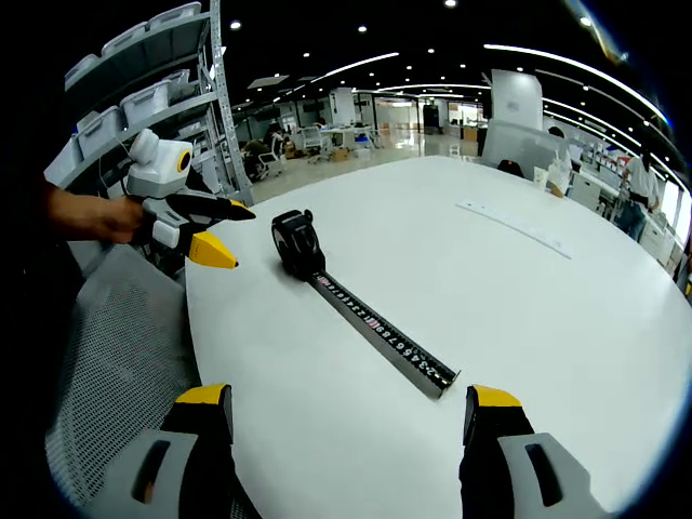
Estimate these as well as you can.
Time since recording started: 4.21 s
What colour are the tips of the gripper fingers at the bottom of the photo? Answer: Yellow
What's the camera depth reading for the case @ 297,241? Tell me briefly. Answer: Roughly 29.4 cm from the viewpoint.
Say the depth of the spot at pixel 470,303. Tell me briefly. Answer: It's roughly 24.3 cm from the lens.
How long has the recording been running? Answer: 4.21 s
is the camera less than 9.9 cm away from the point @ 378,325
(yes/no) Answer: No.
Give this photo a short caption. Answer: Extended tape measure on a white table
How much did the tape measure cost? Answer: Can't tell from the photo
